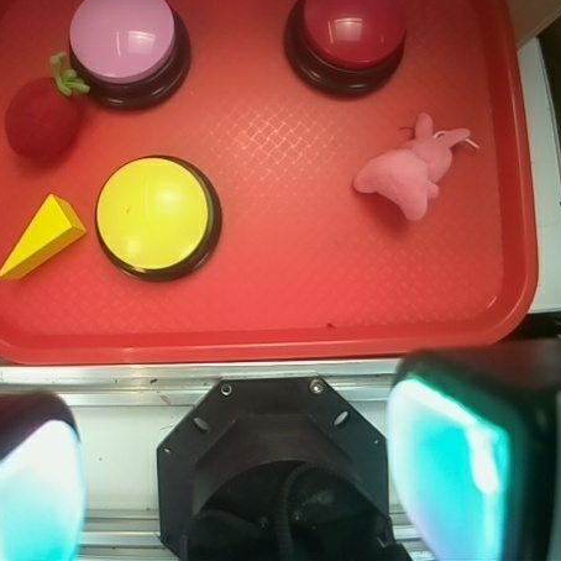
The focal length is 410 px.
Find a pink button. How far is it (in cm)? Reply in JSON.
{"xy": [122, 36], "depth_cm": 26.4}
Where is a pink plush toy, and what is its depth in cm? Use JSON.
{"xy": [410, 171], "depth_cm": 25.6}
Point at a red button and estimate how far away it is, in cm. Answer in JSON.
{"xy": [349, 24], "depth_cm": 26.4}
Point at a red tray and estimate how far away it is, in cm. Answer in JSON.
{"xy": [258, 326], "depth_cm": 28.9}
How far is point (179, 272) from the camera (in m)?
0.28
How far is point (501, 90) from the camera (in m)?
0.29
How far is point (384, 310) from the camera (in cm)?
29.1
